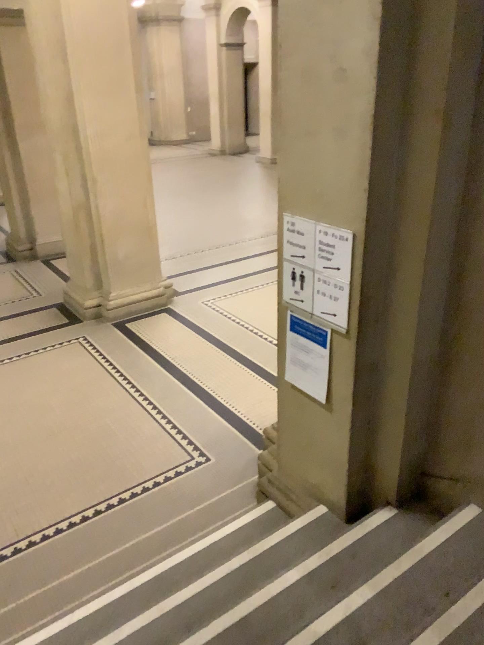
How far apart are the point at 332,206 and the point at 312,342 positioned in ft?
2.19

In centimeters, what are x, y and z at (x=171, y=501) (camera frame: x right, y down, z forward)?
(-43, 116, 331)

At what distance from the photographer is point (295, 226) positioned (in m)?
2.40

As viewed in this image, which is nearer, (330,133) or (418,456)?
(330,133)

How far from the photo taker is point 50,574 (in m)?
2.82

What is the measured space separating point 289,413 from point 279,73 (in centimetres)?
165

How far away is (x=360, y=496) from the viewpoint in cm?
271

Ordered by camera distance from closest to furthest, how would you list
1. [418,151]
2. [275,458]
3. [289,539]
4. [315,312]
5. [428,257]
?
[418,151]
[428,257]
[315,312]
[289,539]
[275,458]

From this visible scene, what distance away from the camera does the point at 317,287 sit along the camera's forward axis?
2383 millimetres

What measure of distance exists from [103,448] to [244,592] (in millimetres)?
1842

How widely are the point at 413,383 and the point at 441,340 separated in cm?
22

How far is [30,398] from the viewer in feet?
14.4

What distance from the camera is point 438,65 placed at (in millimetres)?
1813

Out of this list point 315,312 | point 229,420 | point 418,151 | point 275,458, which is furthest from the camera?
point 229,420

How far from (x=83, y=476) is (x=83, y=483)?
7cm

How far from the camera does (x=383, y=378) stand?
2365 millimetres

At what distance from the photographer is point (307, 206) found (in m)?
2.29

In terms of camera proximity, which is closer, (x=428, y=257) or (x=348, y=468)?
(x=428, y=257)

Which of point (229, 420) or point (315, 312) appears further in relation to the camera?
point (229, 420)

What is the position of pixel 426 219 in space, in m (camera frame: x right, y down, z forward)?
(0.71, -0.37, 2.04)

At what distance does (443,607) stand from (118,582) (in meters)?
1.58

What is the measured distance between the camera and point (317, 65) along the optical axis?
203 cm

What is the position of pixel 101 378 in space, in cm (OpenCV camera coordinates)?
(-123, 55, 466)
